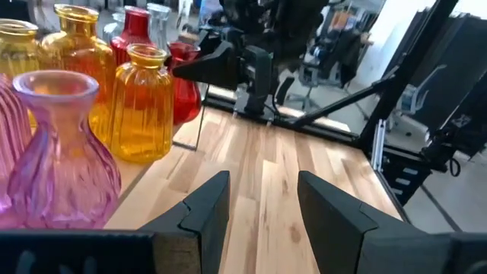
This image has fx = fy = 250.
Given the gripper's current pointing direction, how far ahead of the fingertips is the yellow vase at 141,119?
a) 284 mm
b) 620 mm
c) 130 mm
c) 130 mm
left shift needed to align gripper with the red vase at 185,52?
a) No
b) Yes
b) Yes
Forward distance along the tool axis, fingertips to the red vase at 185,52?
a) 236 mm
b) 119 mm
a) 236 mm
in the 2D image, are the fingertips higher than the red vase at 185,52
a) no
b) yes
a) no
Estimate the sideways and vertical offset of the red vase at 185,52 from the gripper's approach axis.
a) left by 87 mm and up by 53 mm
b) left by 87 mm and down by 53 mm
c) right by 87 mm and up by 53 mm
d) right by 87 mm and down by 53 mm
a) left by 87 mm and up by 53 mm
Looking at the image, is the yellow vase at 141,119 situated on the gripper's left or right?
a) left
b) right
a) left
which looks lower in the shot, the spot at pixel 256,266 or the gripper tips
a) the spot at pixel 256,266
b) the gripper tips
a) the spot at pixel 256,266
